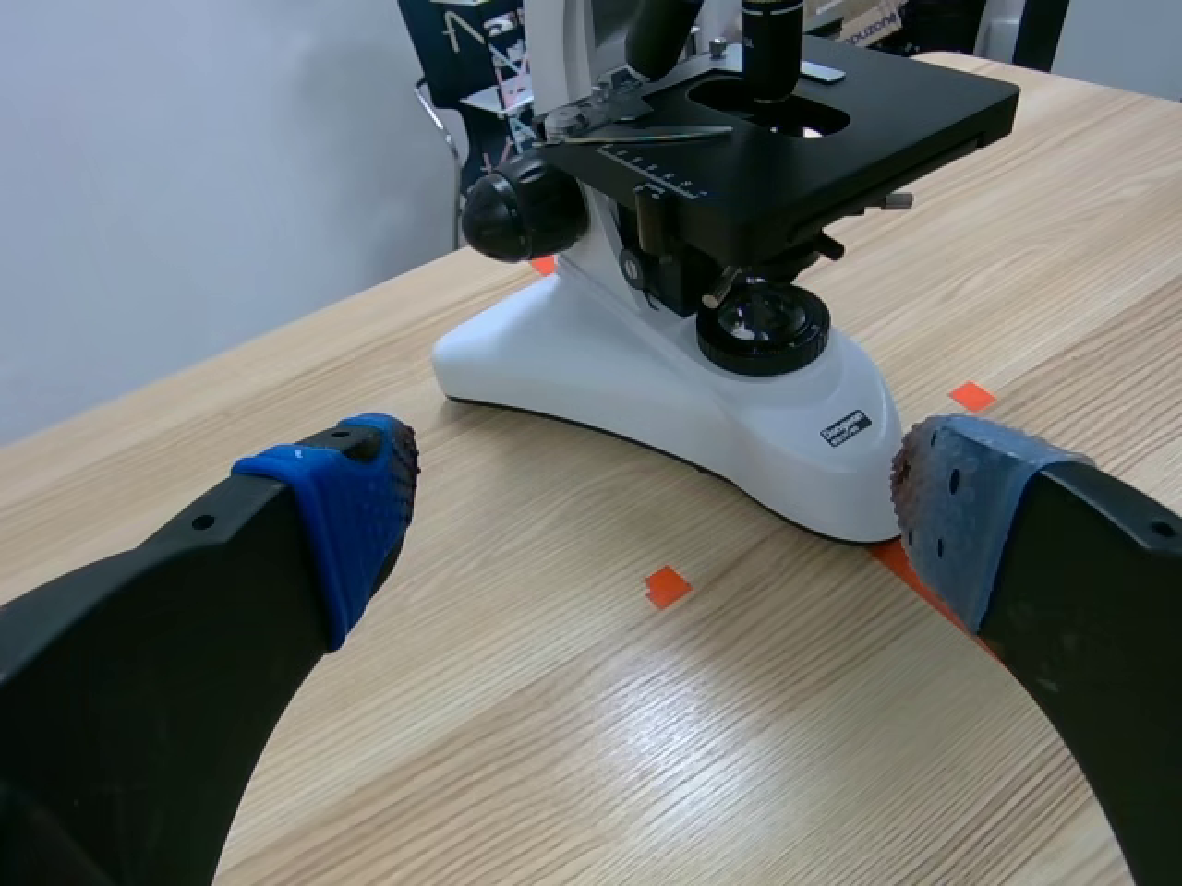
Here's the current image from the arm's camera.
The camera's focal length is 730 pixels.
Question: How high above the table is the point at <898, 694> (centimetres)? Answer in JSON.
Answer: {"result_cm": 0.0}

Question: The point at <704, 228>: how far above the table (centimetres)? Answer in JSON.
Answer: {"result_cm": 17.7}

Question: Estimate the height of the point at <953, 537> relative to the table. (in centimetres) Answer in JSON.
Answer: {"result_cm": 20.9}

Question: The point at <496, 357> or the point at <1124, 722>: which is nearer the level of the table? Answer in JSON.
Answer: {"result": "point at <496, 357>"}

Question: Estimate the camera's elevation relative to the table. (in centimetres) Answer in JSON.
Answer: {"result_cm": 29.9}

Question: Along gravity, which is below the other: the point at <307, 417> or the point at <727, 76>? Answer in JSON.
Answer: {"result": "point at <307, 417>"}

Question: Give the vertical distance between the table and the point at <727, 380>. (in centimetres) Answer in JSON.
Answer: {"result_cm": 7.1}

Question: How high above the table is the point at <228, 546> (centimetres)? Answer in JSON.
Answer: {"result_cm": 24.1}

